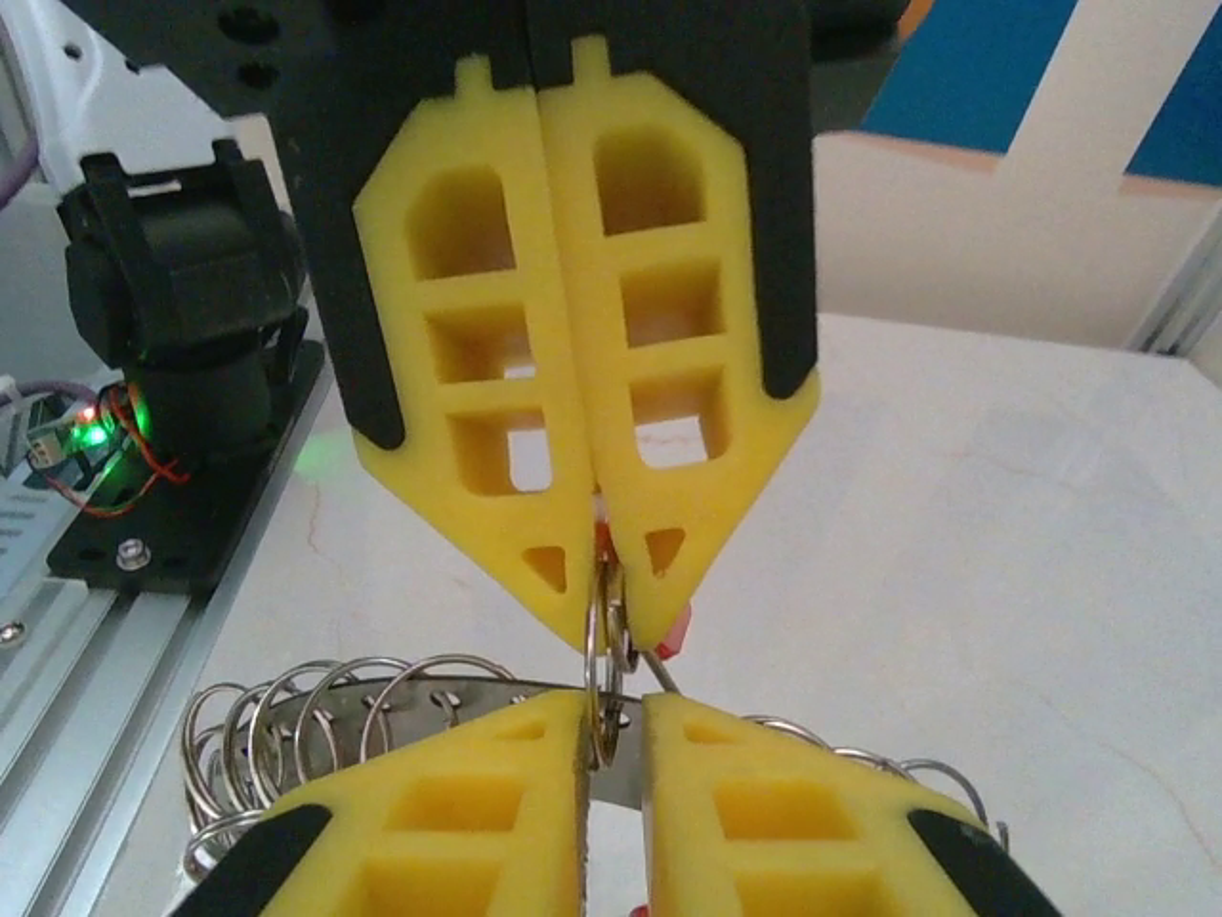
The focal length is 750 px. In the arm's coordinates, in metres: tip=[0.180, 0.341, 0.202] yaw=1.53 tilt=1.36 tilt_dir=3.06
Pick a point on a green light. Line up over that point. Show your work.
Green light: at (90, 436)
Spot straight below the gripper: below the image
Offset right in the image ≈ -0.228 m
Offset up in the image ≈ 0.231 m
Image right, in the arm's axes = (cos(yaw), sin(yaw)) = (cos(1.53), sin(1.53)) = (0.041, 0.999)
Image up, in the arm's axes = (-sin(yaw), cos(yaw)) = (-0.999, 0.041)
Move = offset right × image right + offset up × image up = -0.228 × (0.041, 0.999) + 0.231 × (-0.999, 0.041) = (-0.240, -0.218) m
Target = tip + move = (0.180, 0.341) + (-0.240, -0.218) = (-0.060, 0.123) m
Length of the move = √((-0.240)² + (-0.218)²) = 0.324 m
Lined up before the move (within 0.02 m)? 0.324 ≥ 0.02, so no
